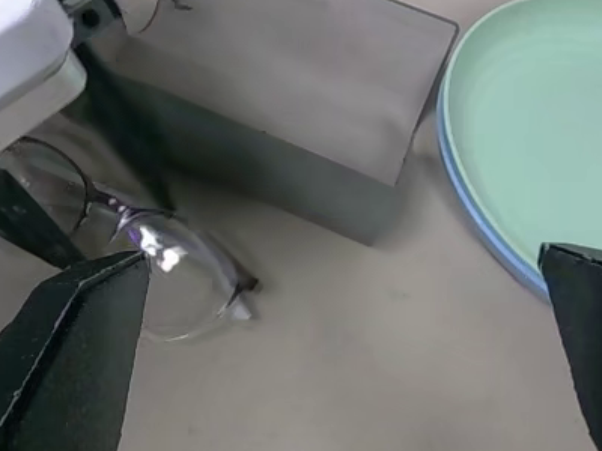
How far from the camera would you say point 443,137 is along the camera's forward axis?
0.767ft

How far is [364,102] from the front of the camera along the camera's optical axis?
0.810ft

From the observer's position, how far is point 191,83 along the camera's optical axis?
236mm

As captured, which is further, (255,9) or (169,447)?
(255,9)

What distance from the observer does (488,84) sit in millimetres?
262

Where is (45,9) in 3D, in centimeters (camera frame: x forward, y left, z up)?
(10.2, 4.5, 3.9)

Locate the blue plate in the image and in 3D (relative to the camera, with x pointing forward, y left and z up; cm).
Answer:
(489, 227), at (22.4, -7.0, -0.1)

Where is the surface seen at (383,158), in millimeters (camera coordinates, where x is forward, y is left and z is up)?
(237, -33, 27)

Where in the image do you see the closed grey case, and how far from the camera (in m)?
(285, 92), 0.240 m

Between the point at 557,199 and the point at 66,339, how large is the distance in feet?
0.761

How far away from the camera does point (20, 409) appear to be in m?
0.060

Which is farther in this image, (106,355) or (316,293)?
(316,293)

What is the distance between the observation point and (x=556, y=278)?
0.100m

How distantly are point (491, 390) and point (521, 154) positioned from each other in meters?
0.103

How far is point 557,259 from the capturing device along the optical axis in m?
0.100

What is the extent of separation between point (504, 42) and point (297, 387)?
0.177 metres

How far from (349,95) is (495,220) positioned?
7.8cm

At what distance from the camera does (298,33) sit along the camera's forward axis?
9.93 inches
